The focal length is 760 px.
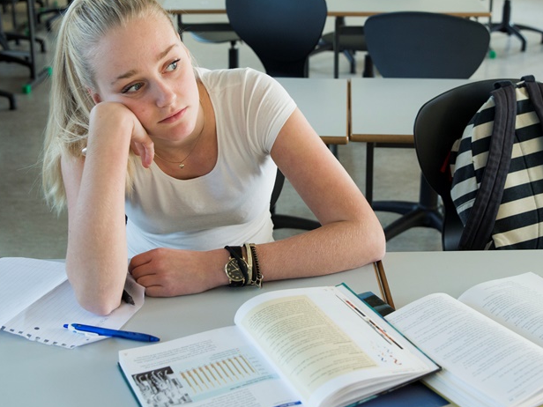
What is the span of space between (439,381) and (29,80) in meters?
5.11

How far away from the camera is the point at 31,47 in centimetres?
548

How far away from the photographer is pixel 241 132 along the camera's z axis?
5.19ft

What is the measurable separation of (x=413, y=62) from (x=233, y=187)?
186cm

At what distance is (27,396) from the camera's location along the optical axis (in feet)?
3.55

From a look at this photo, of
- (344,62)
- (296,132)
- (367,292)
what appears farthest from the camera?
(344,62)

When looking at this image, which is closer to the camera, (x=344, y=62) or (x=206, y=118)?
(x=206, y=118)

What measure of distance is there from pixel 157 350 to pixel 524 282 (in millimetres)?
628

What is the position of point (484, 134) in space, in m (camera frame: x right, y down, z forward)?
(0.53, -0.17, 1.86)

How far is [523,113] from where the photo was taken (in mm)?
1868

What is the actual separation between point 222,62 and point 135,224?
4357 mm

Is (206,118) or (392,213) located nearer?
(206,118)

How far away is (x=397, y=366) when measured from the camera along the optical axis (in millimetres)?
1022

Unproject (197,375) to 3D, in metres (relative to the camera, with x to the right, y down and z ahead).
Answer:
(-0.10, 0.24, 1.08)

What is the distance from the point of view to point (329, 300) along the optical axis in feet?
3.96

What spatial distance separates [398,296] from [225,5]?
2.91 metres

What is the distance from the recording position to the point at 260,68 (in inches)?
189

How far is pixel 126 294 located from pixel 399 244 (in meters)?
1.97

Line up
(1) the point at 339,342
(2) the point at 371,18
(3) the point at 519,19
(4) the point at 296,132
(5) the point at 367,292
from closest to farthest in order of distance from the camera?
(1) the point at 339,342 → (5) the point at 367,292 → (4) the point at 296,132 → (2) the point at 371,18 → (3) the point at 519,19

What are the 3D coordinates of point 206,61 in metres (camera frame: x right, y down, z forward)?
(-0.51, -1.13, 6.03)

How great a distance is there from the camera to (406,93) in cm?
268

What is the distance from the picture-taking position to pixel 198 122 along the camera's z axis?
1.59 metres

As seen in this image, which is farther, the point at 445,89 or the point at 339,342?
the point at 445,89
